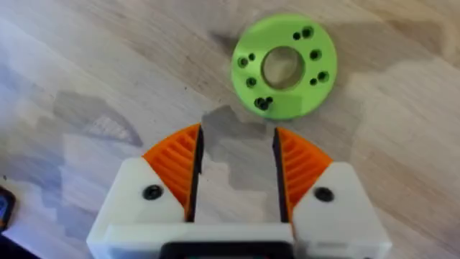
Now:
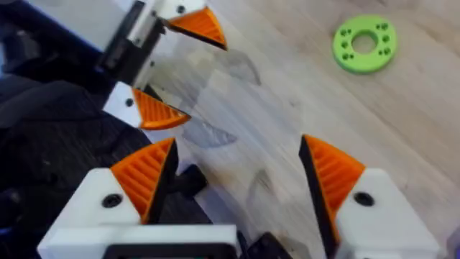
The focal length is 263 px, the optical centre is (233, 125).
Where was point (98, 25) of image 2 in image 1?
out of view
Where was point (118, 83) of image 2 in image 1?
out of view
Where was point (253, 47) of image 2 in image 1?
[108, 91]
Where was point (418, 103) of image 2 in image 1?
[379, 144]
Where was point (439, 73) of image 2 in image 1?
[406, 92]
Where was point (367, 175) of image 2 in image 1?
on the gripper
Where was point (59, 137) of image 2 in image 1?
out of view
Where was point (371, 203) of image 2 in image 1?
on the gripper
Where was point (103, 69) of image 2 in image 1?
out of view
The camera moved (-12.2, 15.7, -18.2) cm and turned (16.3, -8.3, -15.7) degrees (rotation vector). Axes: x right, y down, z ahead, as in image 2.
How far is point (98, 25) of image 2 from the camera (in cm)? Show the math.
Match in image 1: out of view, so can't triangulate
Depth by eye ~ 30.0 cm
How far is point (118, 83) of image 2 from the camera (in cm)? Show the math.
Match in image 1: out of view, so can't triangulate
Depth by eye ~ 31.8 cm
